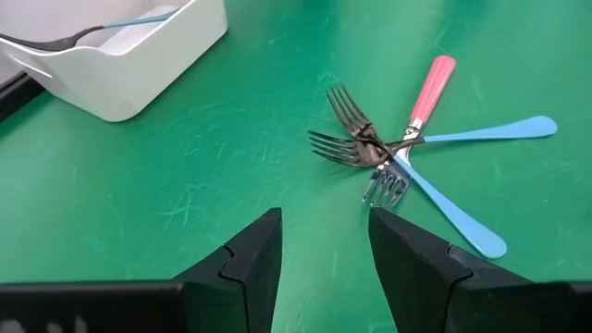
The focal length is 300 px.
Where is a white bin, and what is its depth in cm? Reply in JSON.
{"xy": [107, 75], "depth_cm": 24.2}
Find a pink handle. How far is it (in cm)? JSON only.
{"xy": [442, 66], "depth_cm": 27.9}
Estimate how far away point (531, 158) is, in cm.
22.7
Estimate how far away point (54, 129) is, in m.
0.29
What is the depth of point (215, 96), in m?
0.29
